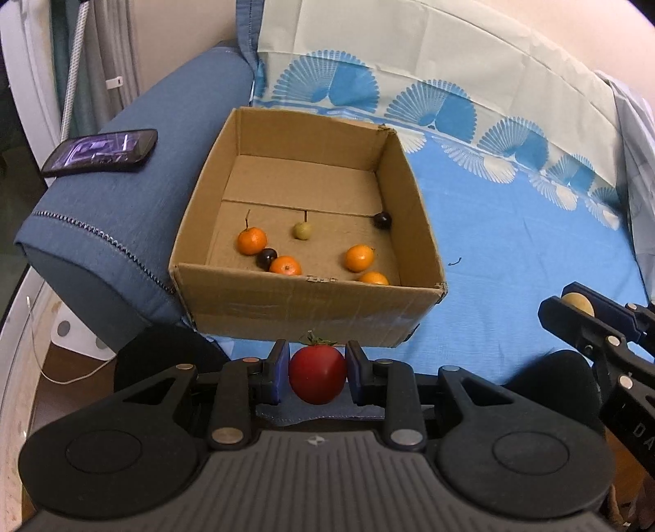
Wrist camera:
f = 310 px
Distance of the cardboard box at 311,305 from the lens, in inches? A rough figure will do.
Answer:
12
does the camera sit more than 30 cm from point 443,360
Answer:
yes
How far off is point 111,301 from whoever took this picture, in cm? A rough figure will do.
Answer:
27
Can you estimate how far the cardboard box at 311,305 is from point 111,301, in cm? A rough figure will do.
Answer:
21
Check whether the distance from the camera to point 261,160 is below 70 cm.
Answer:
yes
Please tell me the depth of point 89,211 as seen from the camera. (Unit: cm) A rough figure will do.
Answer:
24
